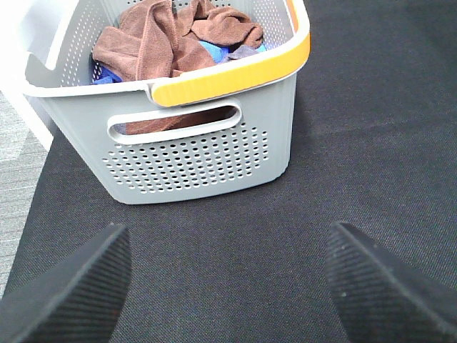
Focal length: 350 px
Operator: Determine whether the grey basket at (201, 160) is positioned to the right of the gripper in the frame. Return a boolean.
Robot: False
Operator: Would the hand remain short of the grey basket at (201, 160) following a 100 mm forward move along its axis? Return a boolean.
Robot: True
